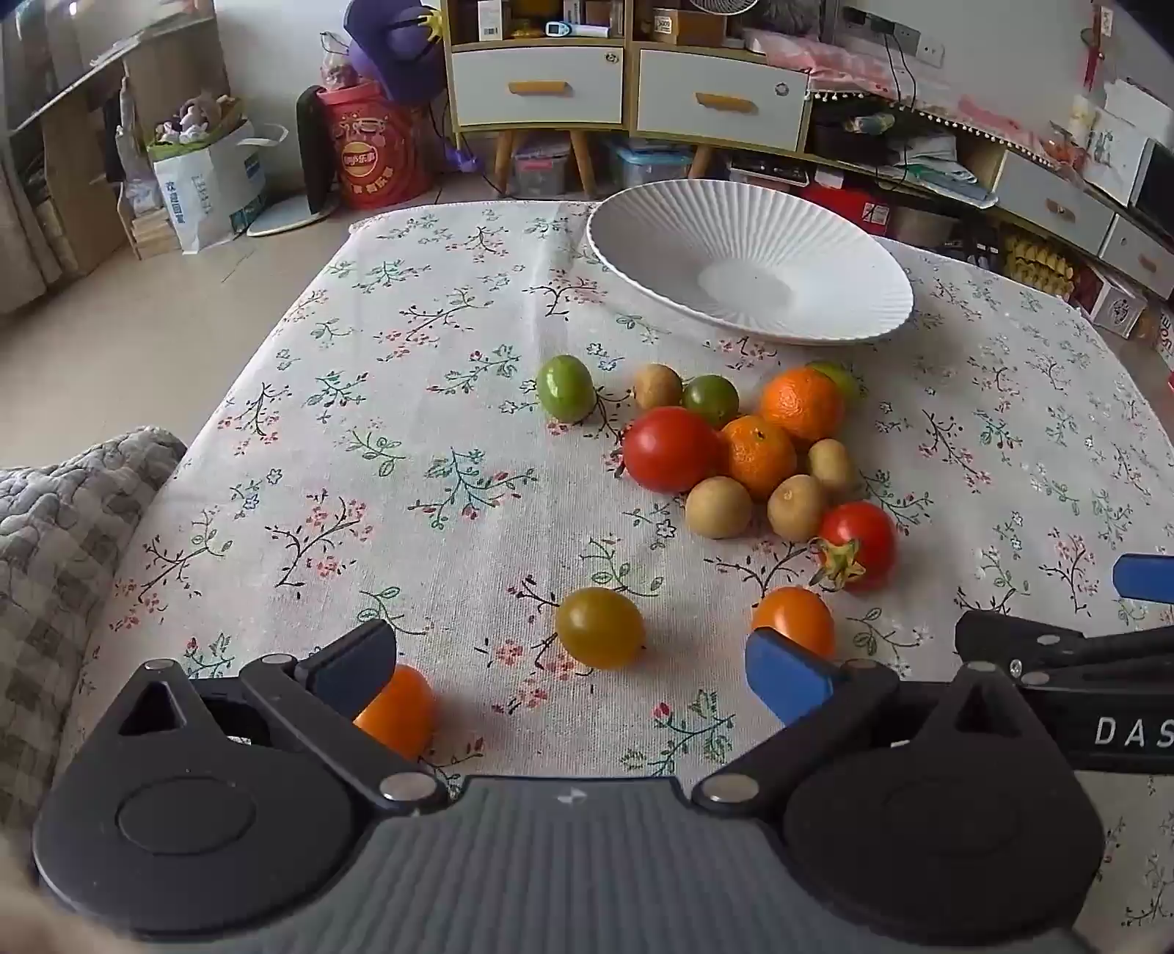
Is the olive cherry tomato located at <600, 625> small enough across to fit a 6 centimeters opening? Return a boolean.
True
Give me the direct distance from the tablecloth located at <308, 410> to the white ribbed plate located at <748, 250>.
roughly 0.306 meters
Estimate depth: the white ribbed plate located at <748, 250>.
Looks like 0.343 meters.
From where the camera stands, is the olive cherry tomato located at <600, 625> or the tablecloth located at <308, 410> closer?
That's the olive cherry tomato.
